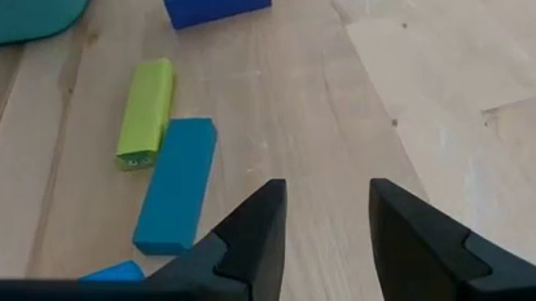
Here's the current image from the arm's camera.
Q: For a narrow frame that holds only half the photo, left or right, which half should go in so the teal bar near [178, 184] is included?
A: left
Q: Turning the picture 90 degrees anticlockwise into portrait, which half would hold the teal bar near [178, 184], the bottom or top?
A: bottom
